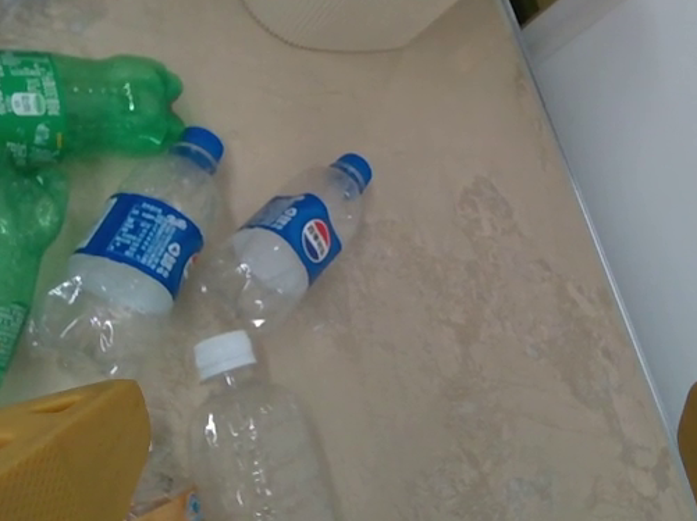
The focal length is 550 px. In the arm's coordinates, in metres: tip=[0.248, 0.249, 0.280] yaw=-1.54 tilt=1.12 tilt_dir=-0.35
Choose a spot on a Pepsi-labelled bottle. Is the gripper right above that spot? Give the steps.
Pepsi-labelled bottle: pixel (280, 249)
Spot straight below the gripper: (99, 480)
Error right in the image ≈ 0.055 m
Error up in the image ≈ 0.124 m
Image right, in the arm's axes = (cos(yaw), sin(yaw)) = (cos(-1.54), sin(-1.54)) = (0.031, -1.000)
Image up, in the arm's axes = (-sin(yaw), cos(yaw)) = (1.000, 0.031)
Move = error right * image right + error up * image up = 0.055 * (0.031, -1.000) + 0.124 * (1.000, 0.031) = (0.126, -0.051) m
Goal = tip + move = (0.248, 0.249) + (0.126, -0.051) = (0.374, 0.198) m
Distance to move = sqrt(0.126^2 + (-0.051)^2) = 0.136 m
Lined up (within 0.02 m)? 0.136 >= 0.02, so no
